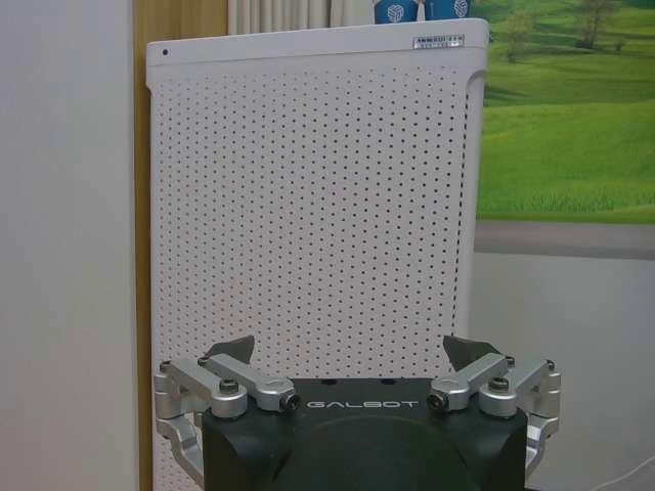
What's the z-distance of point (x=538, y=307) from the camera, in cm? 101.4 cm
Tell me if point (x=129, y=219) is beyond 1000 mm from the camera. no
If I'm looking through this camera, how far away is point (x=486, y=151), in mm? 1010 mm
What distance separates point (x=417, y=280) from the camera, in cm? 60.1 cm
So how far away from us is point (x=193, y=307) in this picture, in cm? 69.2 cm
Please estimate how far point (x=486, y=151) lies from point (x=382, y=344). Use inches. 25.0 in
